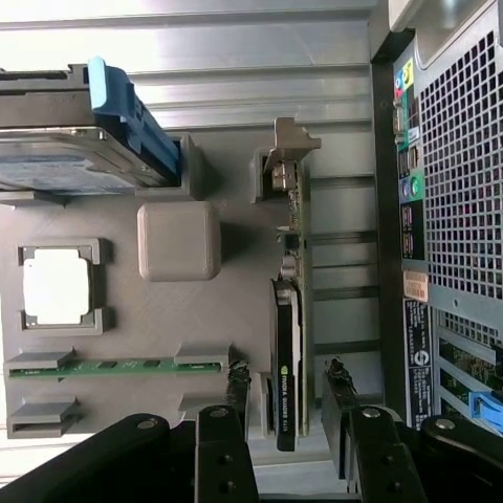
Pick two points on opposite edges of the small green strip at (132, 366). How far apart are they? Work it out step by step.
Physical size ≈ 13.6 cm
Opposite edges: (9, 370), (219, 364)
Apparent size = √((219 − 9)² + (370 − 364)²) = 210 px
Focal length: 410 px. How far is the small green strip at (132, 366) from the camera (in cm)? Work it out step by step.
Depth = focal length × physical size / apparent size = 410 × 13.6 / 210 = 26.6 cm
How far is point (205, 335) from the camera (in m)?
0.29
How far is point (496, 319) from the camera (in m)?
0.17
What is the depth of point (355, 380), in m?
0.30
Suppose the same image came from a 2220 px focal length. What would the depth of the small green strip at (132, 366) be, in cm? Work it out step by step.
Depth = focal length × physical size / apparent size = 2220 × 13.6 / 210 = 143.8 cm
